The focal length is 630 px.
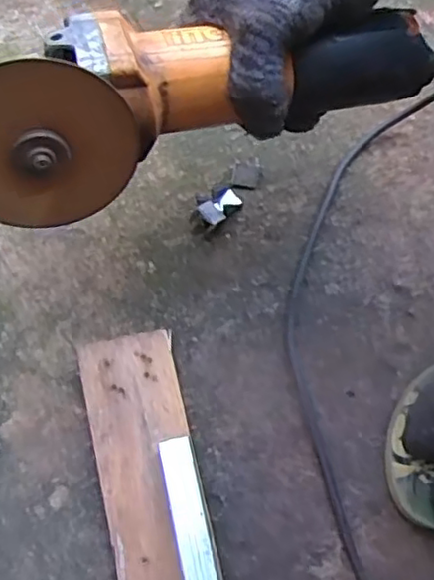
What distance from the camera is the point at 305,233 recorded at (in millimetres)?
487

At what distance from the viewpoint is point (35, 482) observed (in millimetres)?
405

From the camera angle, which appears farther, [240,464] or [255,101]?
[240,464]

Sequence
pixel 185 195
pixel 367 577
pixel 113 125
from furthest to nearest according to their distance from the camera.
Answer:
pixel 185 195
pixel 367 577
pixel 113 125

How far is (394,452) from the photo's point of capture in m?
0.41

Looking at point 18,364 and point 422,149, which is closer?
point 18,364

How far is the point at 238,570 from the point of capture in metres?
0.39

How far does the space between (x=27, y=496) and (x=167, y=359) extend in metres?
0.12

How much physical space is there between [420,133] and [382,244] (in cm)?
11.3

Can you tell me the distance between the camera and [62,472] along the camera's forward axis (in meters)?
0.41

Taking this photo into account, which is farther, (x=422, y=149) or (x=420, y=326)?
(x=422, y=149)

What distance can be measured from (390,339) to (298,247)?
3.81 inches

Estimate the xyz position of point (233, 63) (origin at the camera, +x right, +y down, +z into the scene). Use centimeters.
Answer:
(0.9, -12.1, 34.0)

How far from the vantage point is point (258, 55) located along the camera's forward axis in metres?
0.33

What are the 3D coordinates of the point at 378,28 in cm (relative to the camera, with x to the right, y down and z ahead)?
(9.5, -15.4, 37.5)

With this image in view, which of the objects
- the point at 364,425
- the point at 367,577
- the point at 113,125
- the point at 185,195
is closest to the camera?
the point at 113,125

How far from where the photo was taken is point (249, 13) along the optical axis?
1.082 ft

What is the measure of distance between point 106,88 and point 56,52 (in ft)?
0.15

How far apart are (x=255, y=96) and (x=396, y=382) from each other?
22.4 centimetres

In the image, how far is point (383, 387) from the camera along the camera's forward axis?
1.450 feet

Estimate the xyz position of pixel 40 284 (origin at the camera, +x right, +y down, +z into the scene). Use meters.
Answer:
(-0.130, -0.004, 0.463)

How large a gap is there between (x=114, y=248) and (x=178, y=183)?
75 millimetres

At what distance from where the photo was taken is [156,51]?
345 millimetres
